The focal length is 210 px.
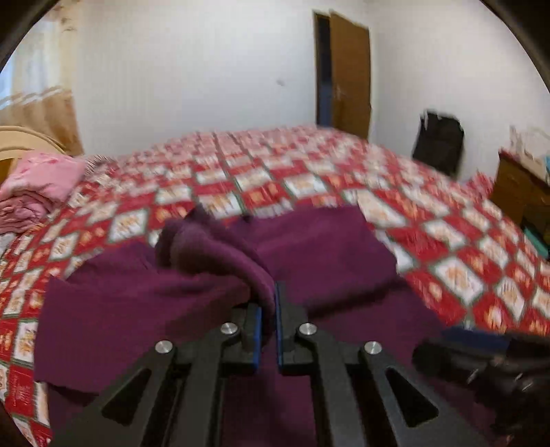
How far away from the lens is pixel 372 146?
83.0 cm

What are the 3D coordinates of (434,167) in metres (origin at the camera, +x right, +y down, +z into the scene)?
(1.613, -0.656, 1.496)

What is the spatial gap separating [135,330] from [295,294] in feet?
0.563

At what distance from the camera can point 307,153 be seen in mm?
672

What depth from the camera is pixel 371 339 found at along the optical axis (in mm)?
160

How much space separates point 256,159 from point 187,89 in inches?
62.43

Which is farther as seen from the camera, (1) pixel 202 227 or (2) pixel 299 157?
(2) pixel 299 157

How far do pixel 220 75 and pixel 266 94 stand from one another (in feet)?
1.715

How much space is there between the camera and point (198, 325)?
0.171 metres

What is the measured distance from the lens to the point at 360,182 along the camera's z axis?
0.468 metres

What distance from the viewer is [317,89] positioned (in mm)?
1935

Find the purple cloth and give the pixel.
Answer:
[212, 254]

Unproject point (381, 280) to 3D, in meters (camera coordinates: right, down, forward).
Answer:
(0.127, 0.052, 0.209)

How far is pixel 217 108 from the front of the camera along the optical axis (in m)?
1.728

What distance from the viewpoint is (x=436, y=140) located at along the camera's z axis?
141.1cm

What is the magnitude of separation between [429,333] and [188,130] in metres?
2.134

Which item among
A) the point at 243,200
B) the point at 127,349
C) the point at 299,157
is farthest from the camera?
the point at 299,157

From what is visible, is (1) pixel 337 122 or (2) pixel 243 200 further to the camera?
(1) pixel 337 122
